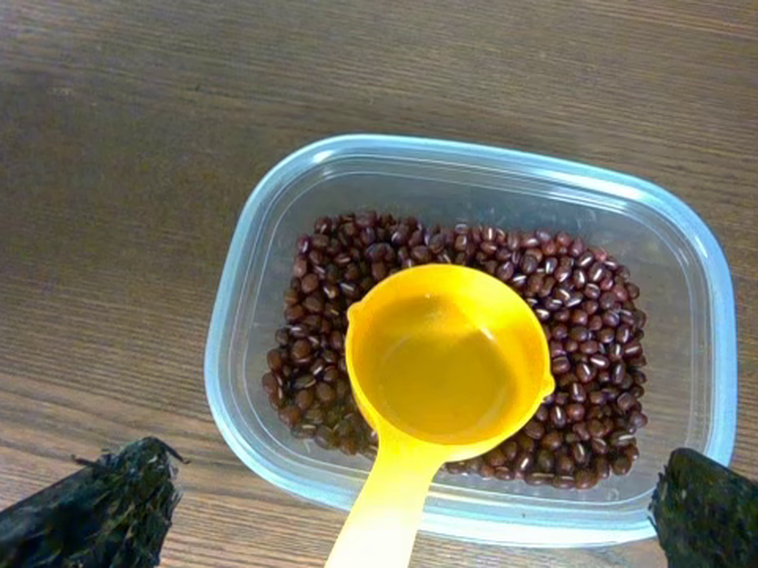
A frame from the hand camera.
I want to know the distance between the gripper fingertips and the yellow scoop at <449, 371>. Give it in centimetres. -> My estimate: 8.0 cm.
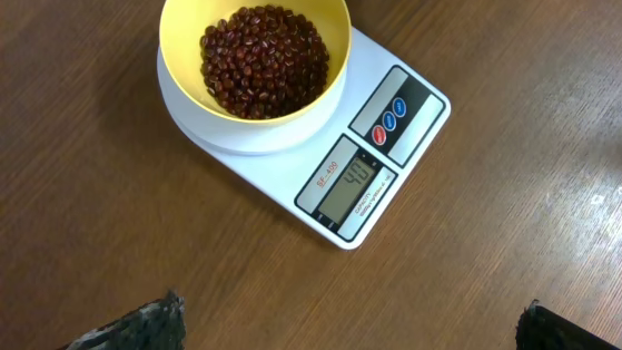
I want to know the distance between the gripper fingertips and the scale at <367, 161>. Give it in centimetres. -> My estimate: 20.2 cm.
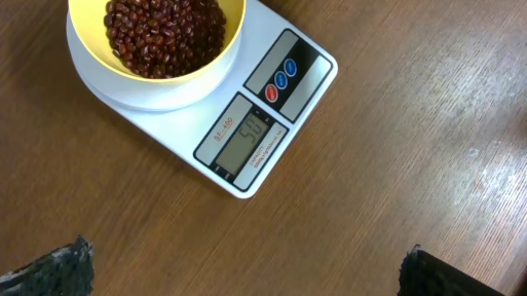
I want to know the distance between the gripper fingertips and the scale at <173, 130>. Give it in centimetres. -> My estimate: 19.9 cm.
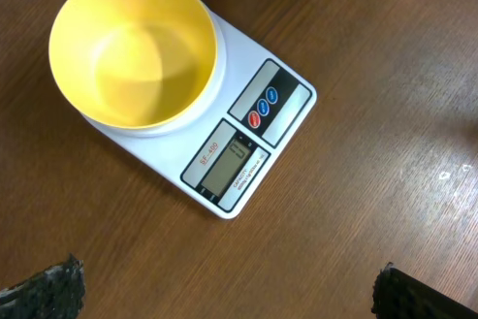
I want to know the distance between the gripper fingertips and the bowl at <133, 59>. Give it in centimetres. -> My estimate: 23.2 cm.
